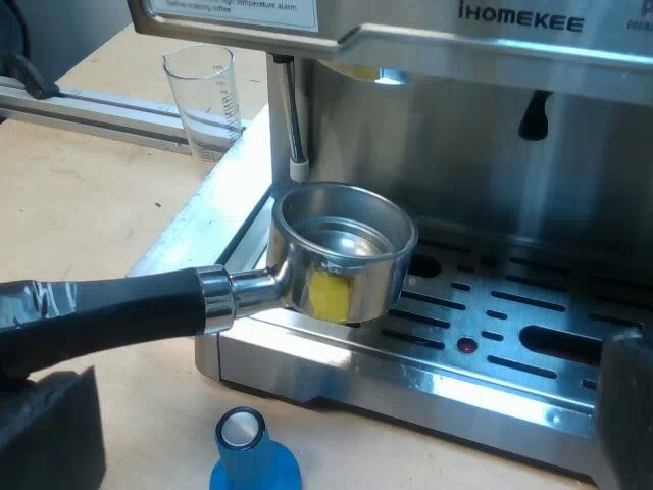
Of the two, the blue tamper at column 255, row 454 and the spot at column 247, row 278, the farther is the blue tamper at column 255, row 454.
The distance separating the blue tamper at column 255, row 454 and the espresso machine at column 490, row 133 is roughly 21.9 cm.
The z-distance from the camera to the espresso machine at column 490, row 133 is 36.2 cm.
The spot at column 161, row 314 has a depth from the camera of 22.5 cm.
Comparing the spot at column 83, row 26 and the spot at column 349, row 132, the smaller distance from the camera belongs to the spot at column 349, row 132.
